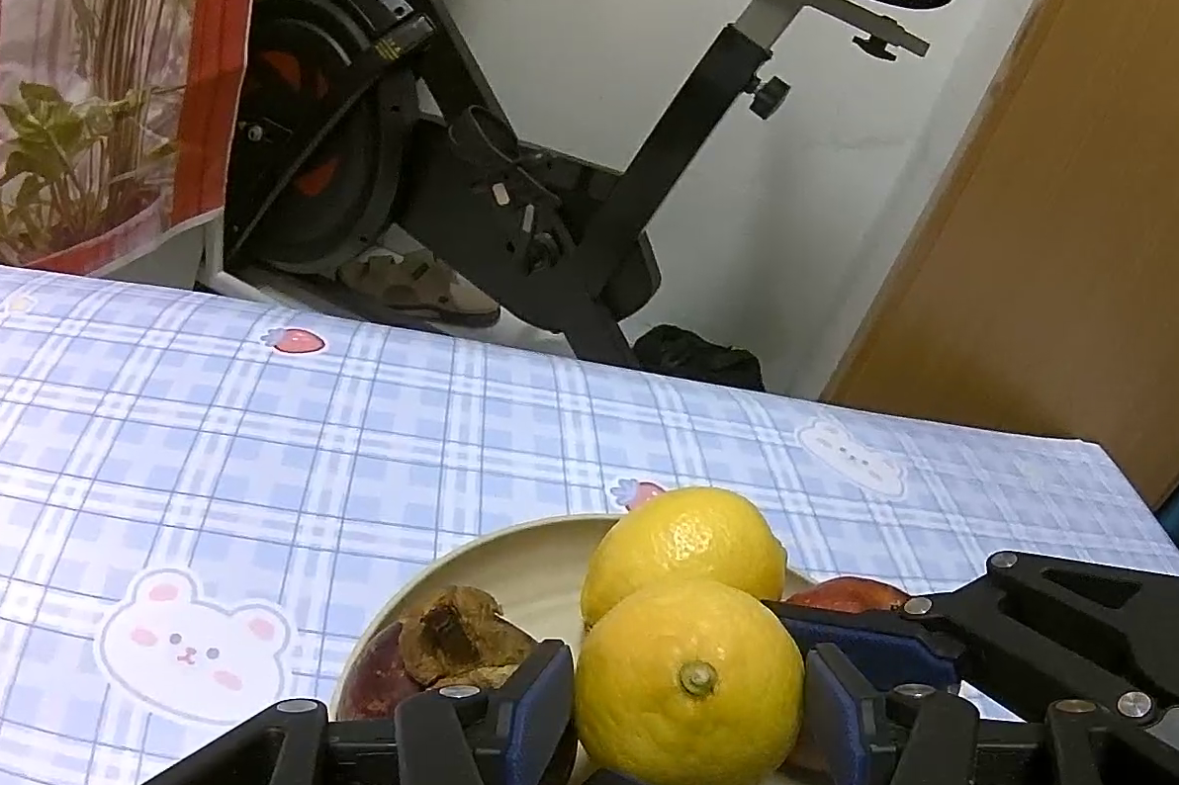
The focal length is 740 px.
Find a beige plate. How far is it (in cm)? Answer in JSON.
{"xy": [531, 566], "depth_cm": 23.0}
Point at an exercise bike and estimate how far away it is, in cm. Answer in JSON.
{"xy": [339, 156], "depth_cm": 90.4}
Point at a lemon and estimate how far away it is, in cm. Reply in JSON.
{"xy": [690, 673], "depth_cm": 13.5}
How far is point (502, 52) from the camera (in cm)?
104.8
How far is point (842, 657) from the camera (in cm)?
13.4
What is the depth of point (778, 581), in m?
0.224
